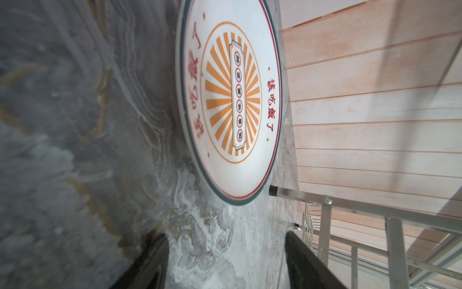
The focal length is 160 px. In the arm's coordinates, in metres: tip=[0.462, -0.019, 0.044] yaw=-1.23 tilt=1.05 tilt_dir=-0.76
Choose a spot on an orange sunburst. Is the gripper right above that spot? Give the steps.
Orange sunburst: at (230, 100)
Going straight down, the gripper lands at: (185, 226)
Gap right in the image ≈ 0.043 m
Gap up in the image ≈ 0.086 m
Image right, in the arm's axes = (cos(yaw), sin(yaw)) = (cos(-1.23), sin(-1.23)) = (0.334, -0.942)
Image up, in the arm's axes = (-sin(yaw), cos(yaw)) = (0.942, 0.334)
Move = gap right * image right + gap up * image up = 0.043 * (0.334, -0.942) + 0.086 * (0.942, 0.334) = (0.095, -0.012) m
Target = tip + move = (0.462, -0.019) + (0.095, -0.012) = (0.557, -0.031) m
Distance to move = sqrt(0.095^2 + (-0.012)^2) = 0.096 m
Lined up (within 0.02 m)? 0.096 >= 0.02, so no
